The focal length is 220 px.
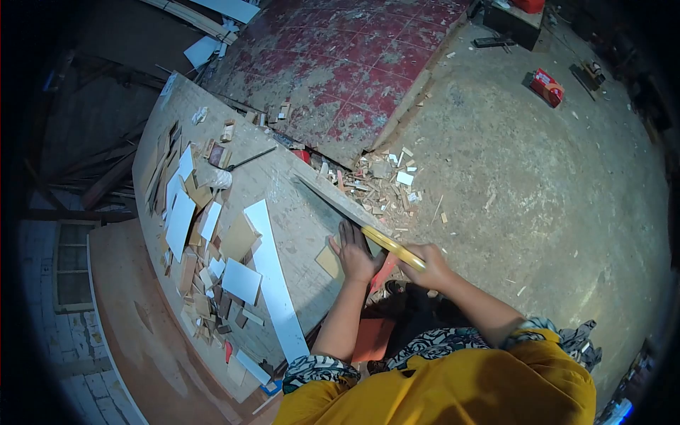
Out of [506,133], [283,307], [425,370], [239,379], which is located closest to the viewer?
[425,370]

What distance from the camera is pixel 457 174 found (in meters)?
1.100

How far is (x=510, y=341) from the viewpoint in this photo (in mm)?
241

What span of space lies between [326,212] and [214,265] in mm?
509

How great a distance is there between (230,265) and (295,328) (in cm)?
29.4

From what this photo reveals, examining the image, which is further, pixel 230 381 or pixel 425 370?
pixel 230 381

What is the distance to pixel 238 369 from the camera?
2.191 ft

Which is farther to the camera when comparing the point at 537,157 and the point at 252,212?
the point at 537,157

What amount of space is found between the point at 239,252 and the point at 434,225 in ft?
3.186

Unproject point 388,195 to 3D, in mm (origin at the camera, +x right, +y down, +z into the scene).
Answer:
(205, -136, 1214)

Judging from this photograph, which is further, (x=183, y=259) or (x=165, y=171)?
(x=165, y=171)

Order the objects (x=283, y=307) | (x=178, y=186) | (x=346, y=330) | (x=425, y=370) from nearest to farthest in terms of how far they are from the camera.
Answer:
1. (x=425, y=370)
2. (x=346, y=330)
3. (x=283, y=307)
4. (x=178, y=186)

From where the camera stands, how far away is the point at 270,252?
24.07 inches

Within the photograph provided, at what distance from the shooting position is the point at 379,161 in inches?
48.11

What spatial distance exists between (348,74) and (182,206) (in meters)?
1.221

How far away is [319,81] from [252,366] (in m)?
1.641

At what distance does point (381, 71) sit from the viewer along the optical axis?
112.0 centimetres

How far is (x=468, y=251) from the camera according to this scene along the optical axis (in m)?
1.069

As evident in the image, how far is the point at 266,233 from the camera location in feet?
2.045

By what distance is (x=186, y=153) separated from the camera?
0.811m

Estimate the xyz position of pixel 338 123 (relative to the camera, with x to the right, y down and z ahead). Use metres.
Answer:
(-0.083, -0.579, 1.221)

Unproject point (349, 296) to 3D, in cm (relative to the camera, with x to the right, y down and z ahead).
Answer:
(-0.5, 16.1, 44.2)

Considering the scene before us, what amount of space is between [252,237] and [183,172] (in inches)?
24.06
